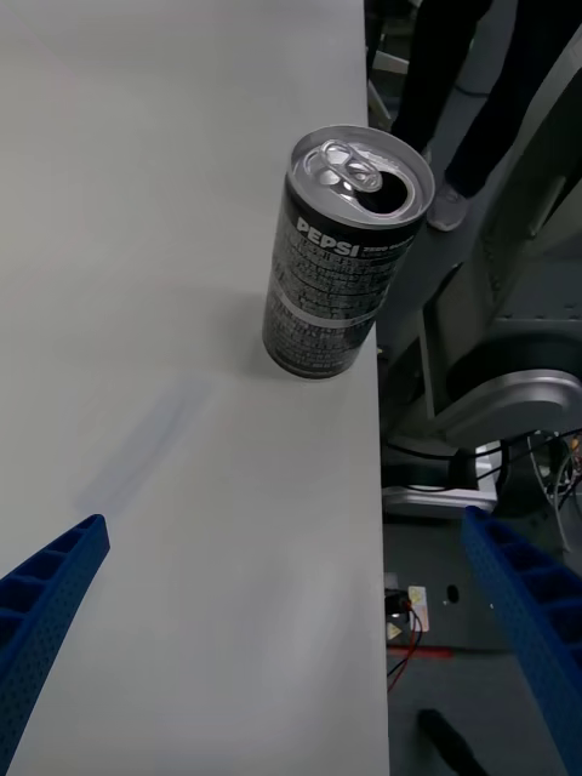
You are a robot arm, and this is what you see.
How long do you think the can seen at [346, 216] is? A rough figure will do. -> 11 centimeters
Give the depth of the can seen at [346, 216] relative to the camera. A rough figure will do. -> 16 centimeters
How wide must the gripper open to fit around the can seen at [346, 216]? A rough figure will do. -> 5 centimeters
